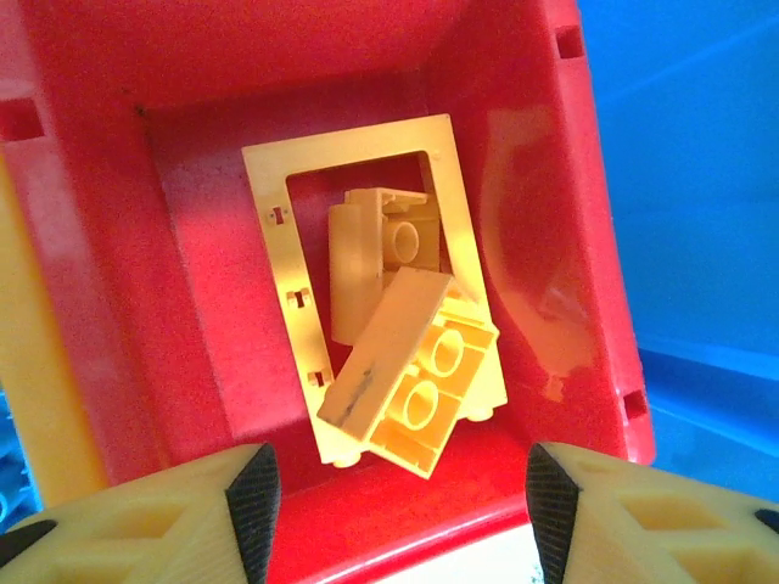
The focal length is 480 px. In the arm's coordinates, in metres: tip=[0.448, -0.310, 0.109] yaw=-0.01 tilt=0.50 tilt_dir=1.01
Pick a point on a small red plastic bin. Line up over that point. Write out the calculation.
Small red plastic bin: pixel (523, 73)
Where the gripper would land: (375, 429)
Gap right in the picture: about 0.038 m
Gap up in the picture: about 0.087 m
Picture right, in the arm's axes = (cos(yaw), sin(yaw)) = (cos(-0.01), sin(-0.01)) = (1.000, -0.010)
Picture up, in the arm's axes = (-sin(yaw), cos(yaw)) = (0.010, 1.000)
Move = gap right * picture right + gap up * picture up = 0.038 * (1.000, -0.010) + 0.087 * (0.010, 1.000) = (0.039, 0.087) m
Goal = tip + move = (0.448, -0.310) + (0.039, 0.087) = (0.487, -0.223) m
Length of the move = sqrt(0.039^2 + 0.087^2) = 0.095 m
Lined up already (within 0.02 m)? 0.095 >= 0.02, so no
